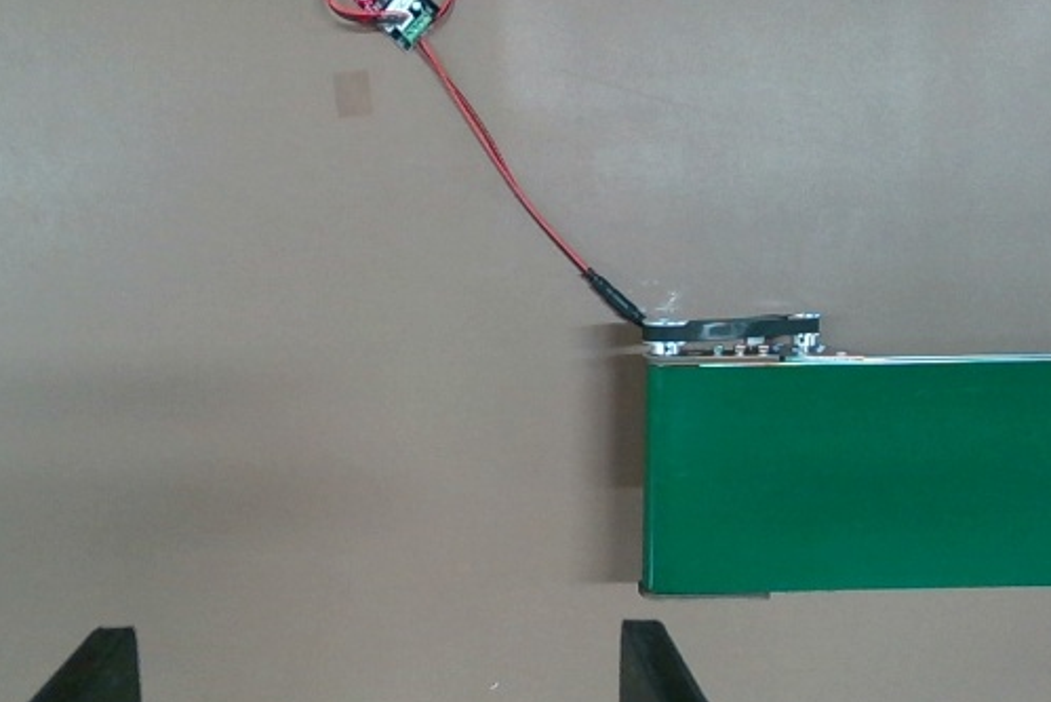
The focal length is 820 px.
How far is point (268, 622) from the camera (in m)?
0.599
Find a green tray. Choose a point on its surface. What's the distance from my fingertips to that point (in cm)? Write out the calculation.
Where the fingertips would meet: pixel (385, 642), depth: about 16.4 cm
Green tray: pixel (904, 471), depth: about 50.8 cm
Forward = object depth - fingertip depth = 50.8 - 16.4 = 34.4 cm
Right of the fingertips: about 30.4 cm
Down from the fingertips: about 2.4 cm
Total distance = sqrt(forward^2 + right^2 + down^2) = sqrt(34.4^2 + 30.4^2 + 2.4^2) = 46.0 cm
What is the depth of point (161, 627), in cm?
60.0
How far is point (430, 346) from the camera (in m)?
0.572
